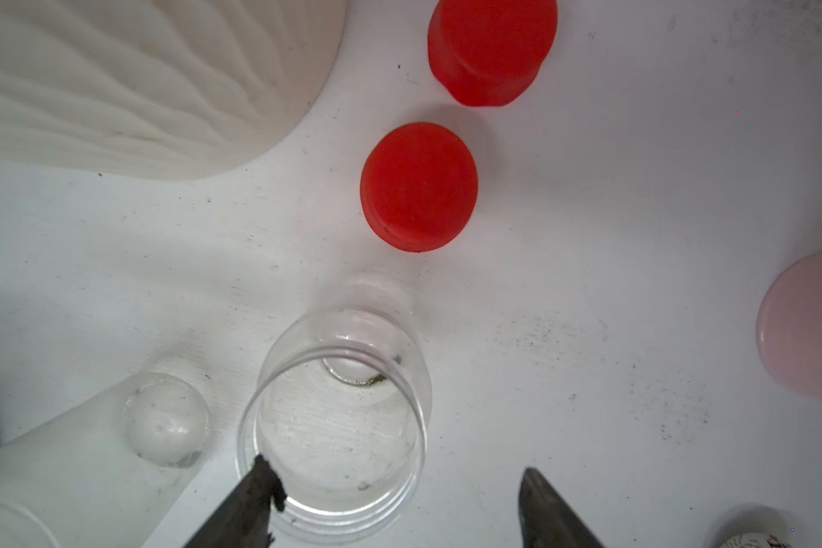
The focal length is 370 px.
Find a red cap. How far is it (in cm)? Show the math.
Location: (494, 23)
Edges: (439, 1), (545, 57)
Span in the image = sqrt((545 - 439)^2 + (57 - 1)^2) = 120 px
True span ≈ 6.4 cm
Depth = focal length * true span / span in the image = 370 * 6.4 / 120 = 19.7 cm
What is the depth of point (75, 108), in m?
0.102
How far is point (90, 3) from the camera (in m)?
0.077
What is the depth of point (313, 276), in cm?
23.9
